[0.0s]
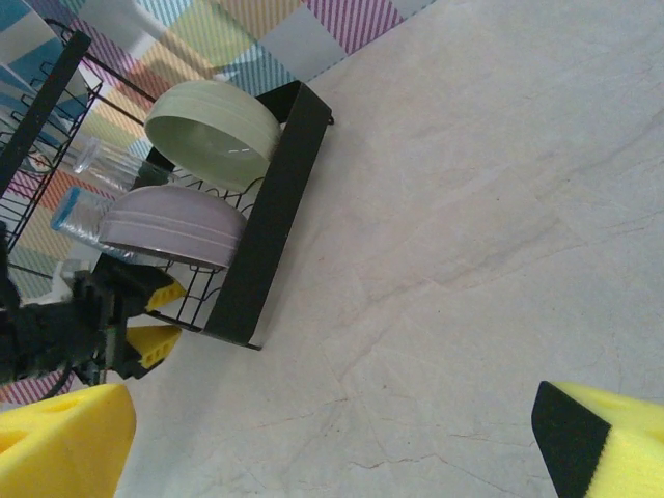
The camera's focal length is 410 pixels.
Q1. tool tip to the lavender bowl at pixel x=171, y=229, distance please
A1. 0.298 m

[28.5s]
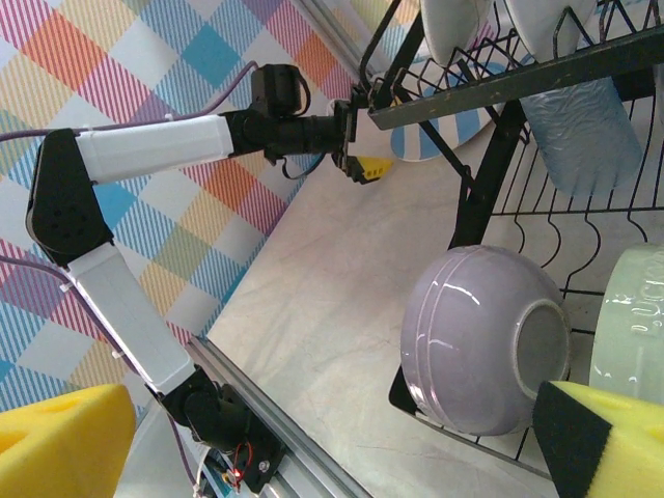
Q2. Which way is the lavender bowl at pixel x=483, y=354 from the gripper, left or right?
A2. right

